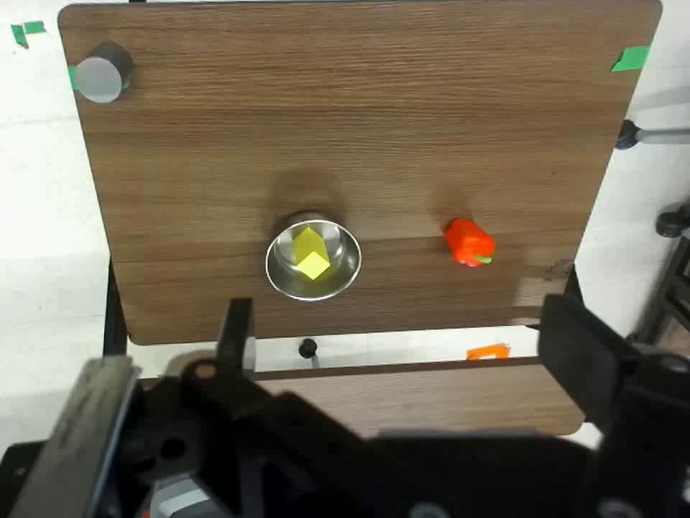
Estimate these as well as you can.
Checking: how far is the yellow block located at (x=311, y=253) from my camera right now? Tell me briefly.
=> About 65.1 centimeters.
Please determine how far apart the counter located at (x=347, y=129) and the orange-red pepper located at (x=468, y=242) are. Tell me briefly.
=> 20.1 centimeters or so.
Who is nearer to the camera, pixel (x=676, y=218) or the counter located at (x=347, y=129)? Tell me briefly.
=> Looks like the counter located at (x=347, y=129).
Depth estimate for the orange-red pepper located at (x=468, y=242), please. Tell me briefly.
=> 65.9 centimeters, roughly.
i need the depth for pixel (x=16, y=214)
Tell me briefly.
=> The depth is 138.9 centimeters.
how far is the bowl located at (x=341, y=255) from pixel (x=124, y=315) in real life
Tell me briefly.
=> Around 31.3 centimeters, point to point.
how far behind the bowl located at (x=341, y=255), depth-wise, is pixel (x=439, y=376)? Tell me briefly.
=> Pixel (x=439, y=376) sits 13.4 centimeters further back.
